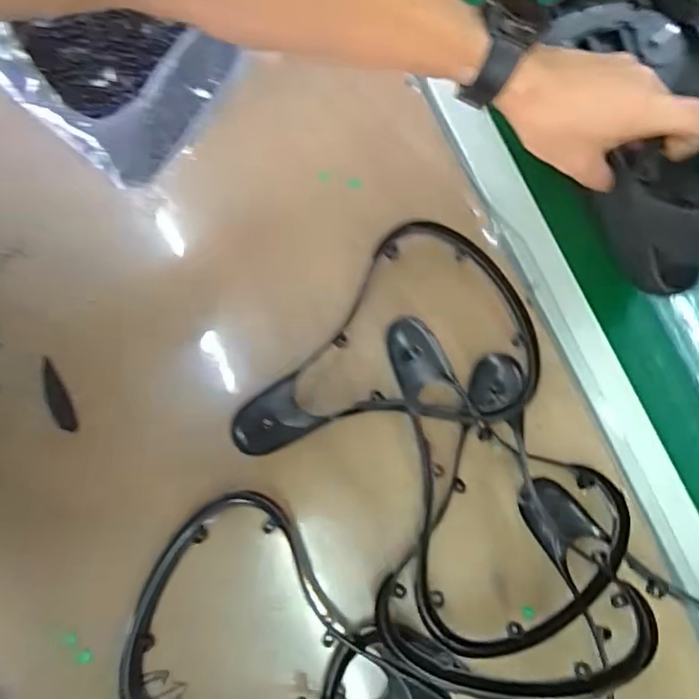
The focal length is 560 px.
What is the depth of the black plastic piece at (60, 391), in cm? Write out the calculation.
Edge pixels: (43, 358), (74, 432)
Real span ~ 6.6 cm
Apparent span = sqrt((74 - 43)**2 + (432 - 358)**2) = 80 px
Distance from the camera = focal length * real span / apparent span = 560 * 6.6 / 80 = 46.2 cm
